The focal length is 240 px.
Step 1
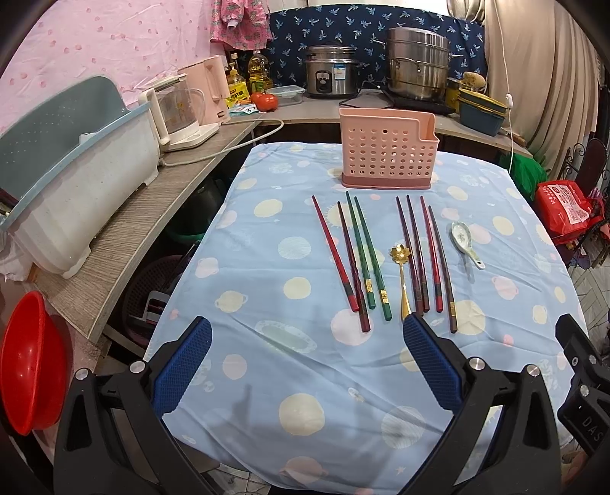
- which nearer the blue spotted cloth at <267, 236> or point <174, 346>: Point <174, 346>.
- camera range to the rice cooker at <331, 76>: 79.9 cm.
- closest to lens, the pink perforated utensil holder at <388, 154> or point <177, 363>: Point <177, 363>.
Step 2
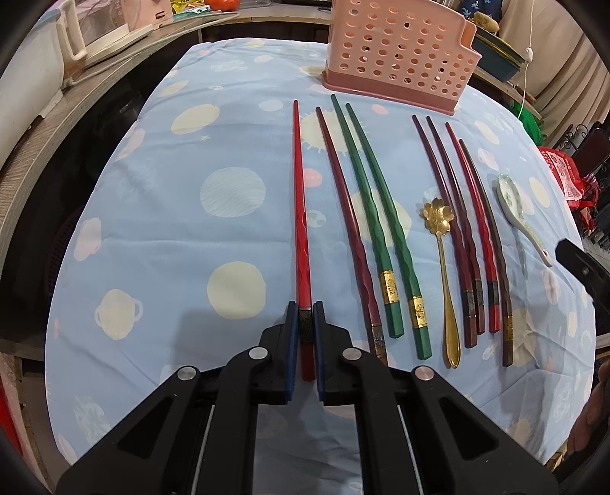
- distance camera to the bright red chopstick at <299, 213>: 15.2 cm.
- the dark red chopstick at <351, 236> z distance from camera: 14.8 cm.
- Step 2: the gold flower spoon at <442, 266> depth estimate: 14.4 cm.
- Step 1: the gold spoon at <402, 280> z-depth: 28.7 cm.
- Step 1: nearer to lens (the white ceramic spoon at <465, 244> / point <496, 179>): The white ceramic spoon at <465, 244>.
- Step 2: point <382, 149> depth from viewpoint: 18.7 cm.
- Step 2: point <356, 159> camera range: 17.5 cm.
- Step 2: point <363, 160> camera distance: 17.9 cm.
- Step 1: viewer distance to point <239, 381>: 21.7 cm.
